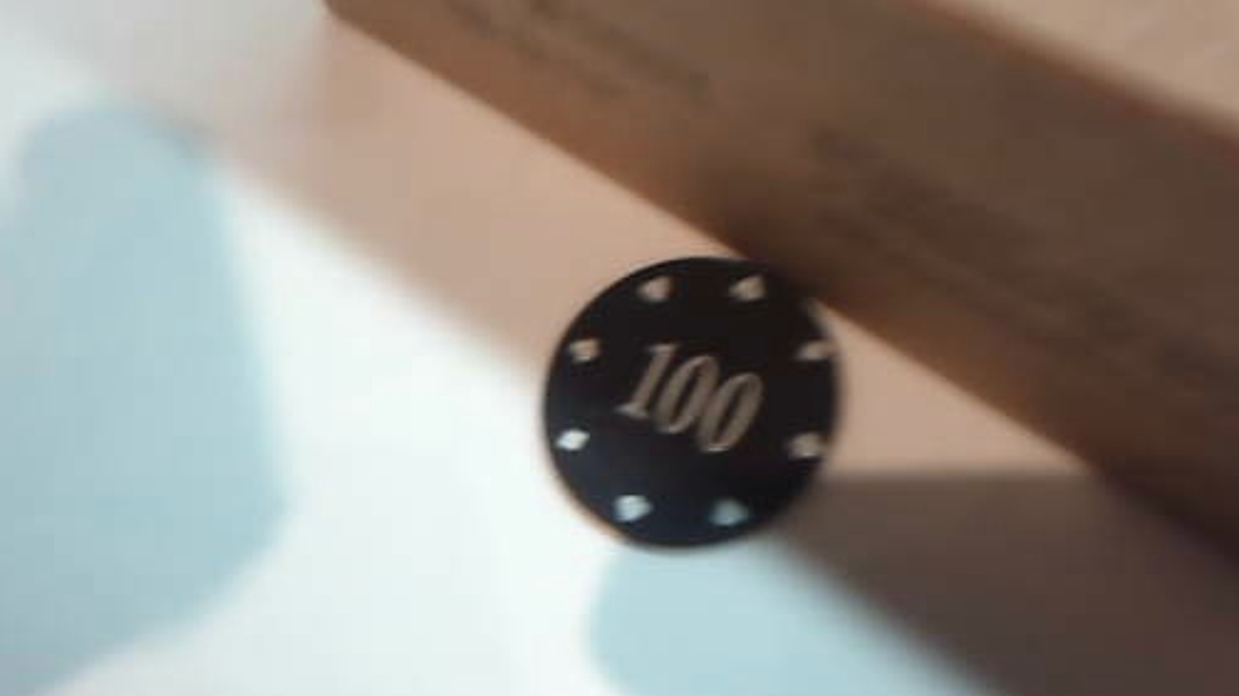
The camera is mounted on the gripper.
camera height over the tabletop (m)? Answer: Approximately 0.137 m.
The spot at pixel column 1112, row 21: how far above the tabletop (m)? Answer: Approximately 0.068 m.
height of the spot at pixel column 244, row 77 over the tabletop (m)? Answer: Approximately 0.000 m.
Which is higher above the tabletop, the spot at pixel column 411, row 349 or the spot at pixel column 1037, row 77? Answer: The spot at pixel column 1037, row 77.
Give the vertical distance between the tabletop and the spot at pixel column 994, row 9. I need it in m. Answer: Approximately 0.067 m.
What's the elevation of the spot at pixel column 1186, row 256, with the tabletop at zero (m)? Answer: Approximately 0.052 m.
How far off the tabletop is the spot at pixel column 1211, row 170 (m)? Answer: Approximately 0.063 m.
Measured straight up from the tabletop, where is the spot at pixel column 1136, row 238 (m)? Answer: Approximately 0.051 m.
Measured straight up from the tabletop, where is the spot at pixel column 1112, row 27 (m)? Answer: Approximately 0.068 m.
